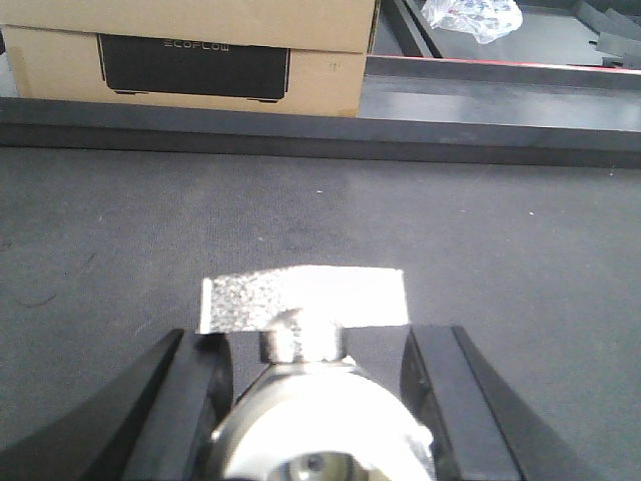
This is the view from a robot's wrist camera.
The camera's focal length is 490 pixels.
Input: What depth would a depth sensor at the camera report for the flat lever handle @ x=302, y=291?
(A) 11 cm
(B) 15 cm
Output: A
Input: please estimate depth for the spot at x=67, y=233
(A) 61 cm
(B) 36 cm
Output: A
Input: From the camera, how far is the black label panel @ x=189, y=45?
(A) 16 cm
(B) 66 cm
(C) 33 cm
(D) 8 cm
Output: B
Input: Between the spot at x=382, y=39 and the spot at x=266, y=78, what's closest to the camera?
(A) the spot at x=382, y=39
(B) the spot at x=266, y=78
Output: B
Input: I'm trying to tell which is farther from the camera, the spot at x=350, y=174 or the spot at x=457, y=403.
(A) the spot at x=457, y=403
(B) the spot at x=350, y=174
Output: B
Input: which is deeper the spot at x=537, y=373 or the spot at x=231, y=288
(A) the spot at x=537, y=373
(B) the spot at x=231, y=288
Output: A
